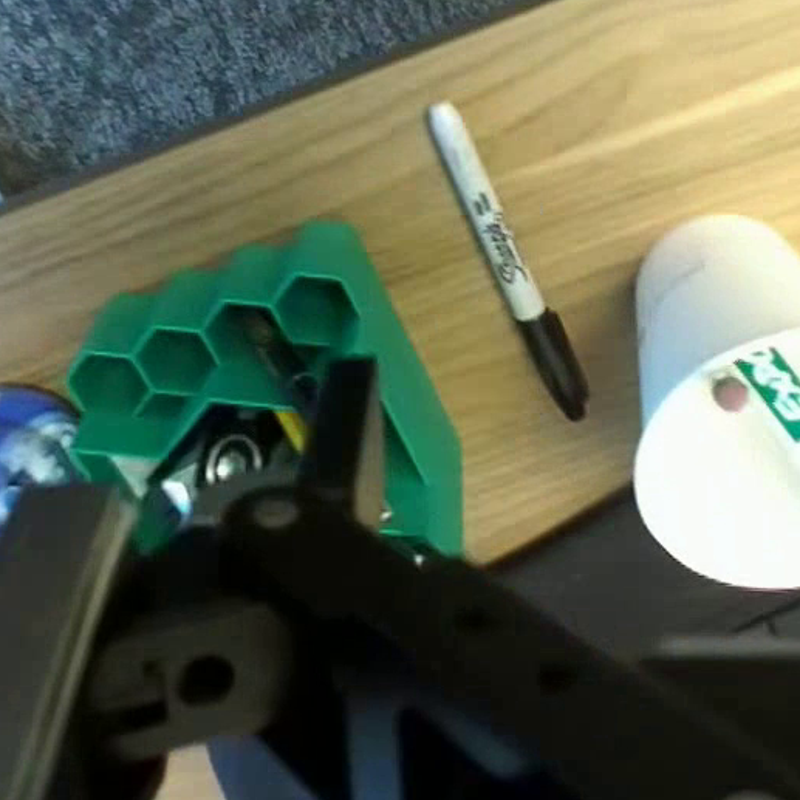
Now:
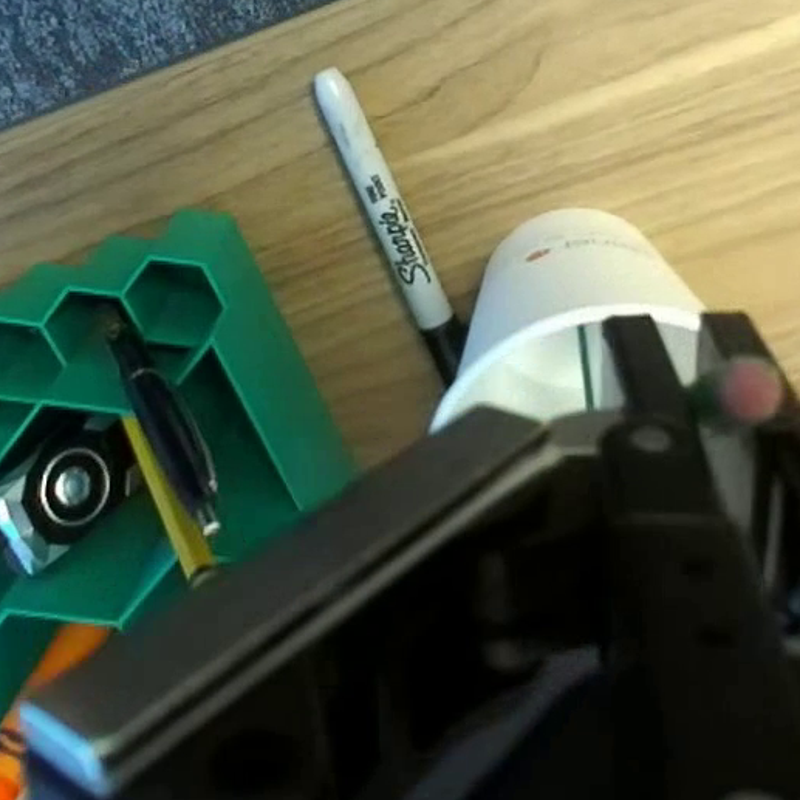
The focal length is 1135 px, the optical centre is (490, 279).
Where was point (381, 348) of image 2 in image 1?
[480, 335]
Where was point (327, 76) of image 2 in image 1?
[441, 108]
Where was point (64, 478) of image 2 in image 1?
[224, 461]
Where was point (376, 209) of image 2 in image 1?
[482, 220]
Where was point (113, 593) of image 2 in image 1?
hidden
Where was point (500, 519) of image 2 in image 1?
on the gripper
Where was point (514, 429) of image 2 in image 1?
moved
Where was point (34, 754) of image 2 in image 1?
on the gripper
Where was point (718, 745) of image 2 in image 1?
on the gripper
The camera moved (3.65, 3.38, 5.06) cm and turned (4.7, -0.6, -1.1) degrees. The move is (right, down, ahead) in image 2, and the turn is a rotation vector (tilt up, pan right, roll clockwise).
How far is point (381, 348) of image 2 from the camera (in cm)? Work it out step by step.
Match in image 1: (480, 335)
Lens distortion: small
Corrected for the turn = (480, 335) rotated by (-4.7, 0.6, 1.1) degrees = (490, 429)
Parallax in x = 490 - 381 = 109 px
Pixels from centre = 490 - 490 = 0 px
Depth = (focal length × move right - pixels from centre × move ahead) / parallax = (1135 × 3.65 - 0 × 5.06) / 109 = (4142.75 - 0) / 109 = 4142.75 / 109 = 38.0 cm
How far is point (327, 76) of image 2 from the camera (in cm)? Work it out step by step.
Match in image 1: (441, 108)
Lens distortion: small
Corrected for the turn = (441, 108) rotated by (-4.7, 0.6, 1.1) degrees = (456, 202)
Parallax in x = 456 - 327 = 129 px
Pixels from centre = 456 - 490 = -34 px
Depth = (focal length × move right - pixels from centre × move ahead) / parallax = (1135 × 3.65 - (-34) × 5.06) / 129 = (4142.75 - (-172.04)) / 129 = 4314.79 / 129 = 33.4 cm
